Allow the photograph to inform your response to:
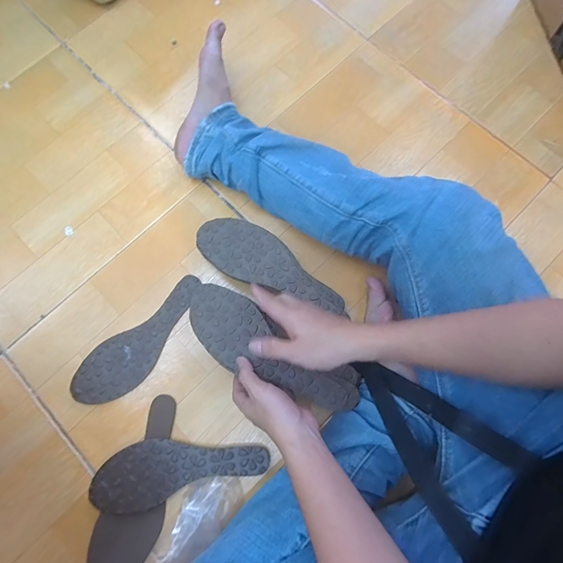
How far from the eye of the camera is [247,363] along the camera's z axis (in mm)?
448

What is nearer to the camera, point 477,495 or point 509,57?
point 477,495

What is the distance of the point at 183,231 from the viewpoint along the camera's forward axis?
570 mm

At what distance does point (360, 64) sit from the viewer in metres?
0.656

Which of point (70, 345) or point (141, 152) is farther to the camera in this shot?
point (141, 152)

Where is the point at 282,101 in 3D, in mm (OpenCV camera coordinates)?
(1, -316, 628)

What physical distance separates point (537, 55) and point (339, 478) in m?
0.771

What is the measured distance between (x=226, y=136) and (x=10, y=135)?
411 millimetres

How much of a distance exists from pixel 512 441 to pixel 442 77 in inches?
23.34

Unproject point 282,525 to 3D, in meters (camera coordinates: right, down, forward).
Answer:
(0.000, 0.267, 0.397)

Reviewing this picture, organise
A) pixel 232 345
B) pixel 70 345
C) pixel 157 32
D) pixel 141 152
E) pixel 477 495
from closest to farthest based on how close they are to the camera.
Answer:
pixel 477 495, pixel 232 345, pixel 70 345, pixel 141 152, pixel 157 32

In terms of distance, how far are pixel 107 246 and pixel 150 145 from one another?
0.191m

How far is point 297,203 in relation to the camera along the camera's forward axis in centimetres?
50.7

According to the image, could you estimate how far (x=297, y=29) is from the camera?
673 mm

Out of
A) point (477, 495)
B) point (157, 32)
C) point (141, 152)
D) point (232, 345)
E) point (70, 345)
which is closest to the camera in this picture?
point (477, 495)

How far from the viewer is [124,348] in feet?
1.724

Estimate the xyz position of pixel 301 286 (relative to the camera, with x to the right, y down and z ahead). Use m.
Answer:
(0.027, 0.007, 0.500)

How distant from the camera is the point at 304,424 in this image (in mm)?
394

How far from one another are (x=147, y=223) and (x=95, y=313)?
16.1 cm

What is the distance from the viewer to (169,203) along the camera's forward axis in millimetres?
580

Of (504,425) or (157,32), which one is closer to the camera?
(504,425)

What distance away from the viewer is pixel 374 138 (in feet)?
2.016

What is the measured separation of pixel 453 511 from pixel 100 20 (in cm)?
93.6
